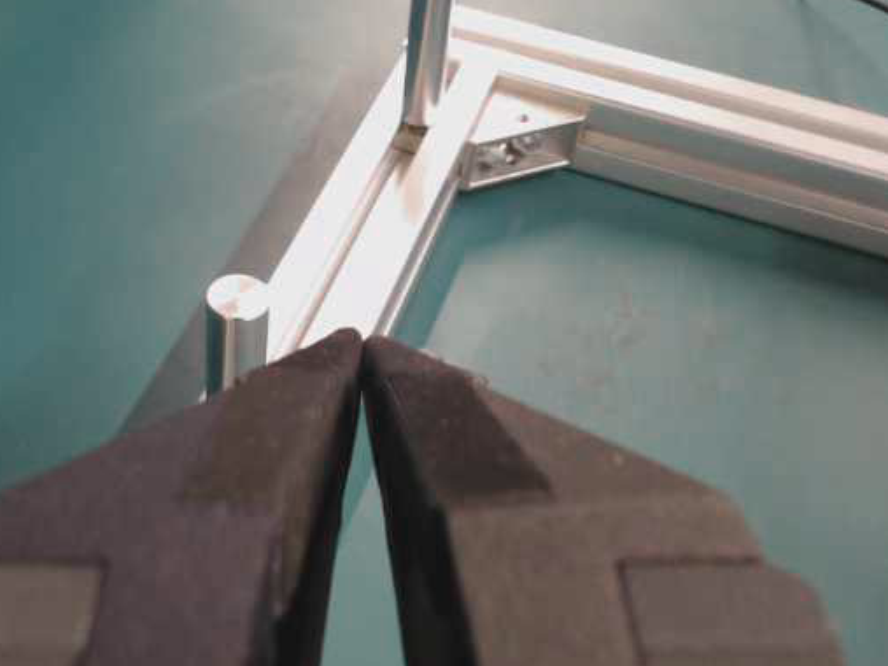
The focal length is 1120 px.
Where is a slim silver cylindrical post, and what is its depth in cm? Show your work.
Pixel: (237, 302)
Edge pixels: (207, 334), (267, 336)
Span in pixels = sqrt((267 - 207)^2 + (336 - 334)^2) = 60 px
Physical span: about 1.1 cm
Distance from the camera = focal length * physical span / span in pixels = 1120 * 1.1 / 60 = 20.5 cm
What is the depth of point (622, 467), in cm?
8.8
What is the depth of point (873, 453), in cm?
29.4
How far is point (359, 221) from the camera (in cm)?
30.5
